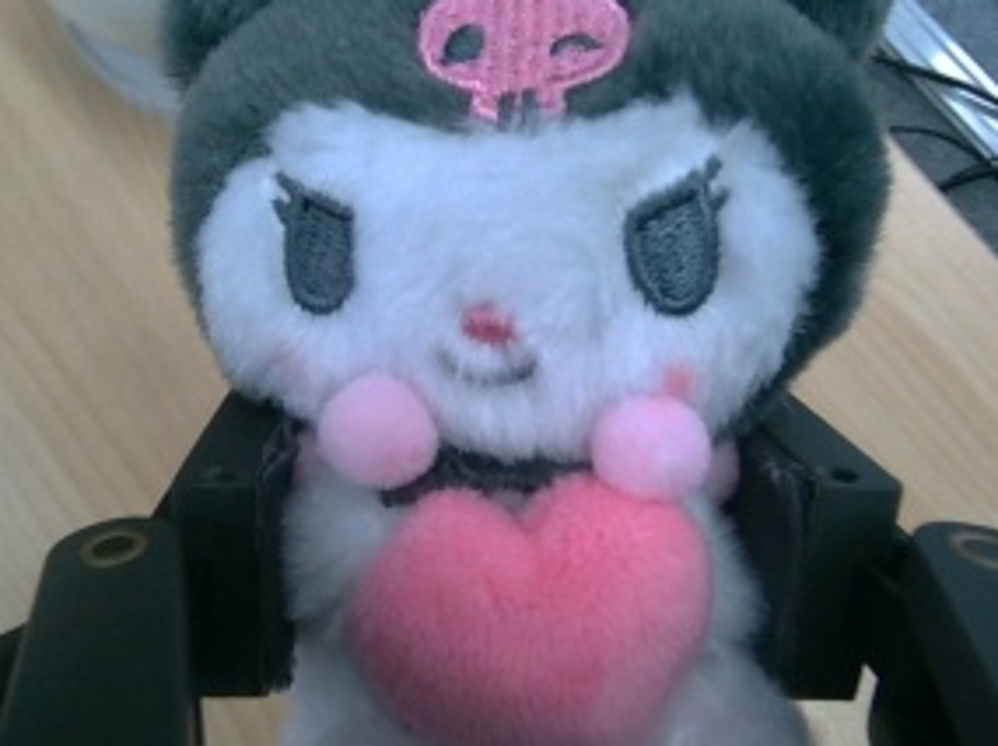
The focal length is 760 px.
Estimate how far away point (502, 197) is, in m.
0.072
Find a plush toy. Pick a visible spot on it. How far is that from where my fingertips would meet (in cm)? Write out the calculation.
Where the fingertips would meet: at (489, 408), depth ≈ 11.2 cm
Plush toy: at (530, 180), depth ≈ 7.2 cm
Forward = object depth - fingertip depth = 7.2 - 11.2 = -4.0 cm
Right of the fingertips ≈ 0.1 cm
Down from the fingertips ≈ -2.4 cm
Straight-line distance = sqrt(forward^2 + right^2 + down^2) = sqrt((-4.0)^2 + 0.1^2 + (-2.4)^2) = 4.7 cm
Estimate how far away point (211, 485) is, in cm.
7.2
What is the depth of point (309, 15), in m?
0.074
